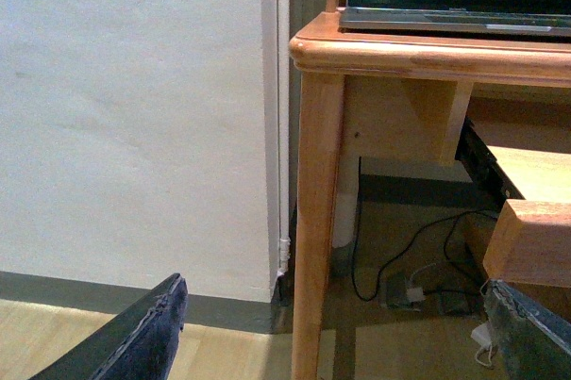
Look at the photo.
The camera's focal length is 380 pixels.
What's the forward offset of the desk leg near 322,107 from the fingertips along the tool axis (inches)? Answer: Around 10.3 in forward.
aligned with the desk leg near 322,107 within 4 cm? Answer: Yes
